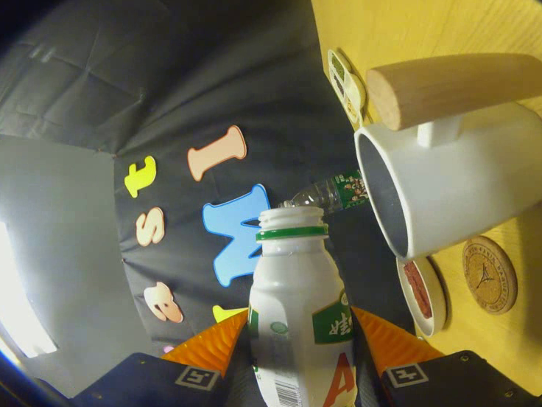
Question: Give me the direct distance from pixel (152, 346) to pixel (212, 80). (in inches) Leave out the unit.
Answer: 60.1

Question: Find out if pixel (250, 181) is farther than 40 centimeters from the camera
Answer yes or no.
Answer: Yes

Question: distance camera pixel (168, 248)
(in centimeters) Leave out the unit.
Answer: 95.7

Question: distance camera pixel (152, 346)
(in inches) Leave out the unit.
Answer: 39.3

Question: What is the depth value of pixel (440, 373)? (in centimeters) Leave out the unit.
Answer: 4.5

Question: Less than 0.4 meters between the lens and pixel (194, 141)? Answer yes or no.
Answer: No

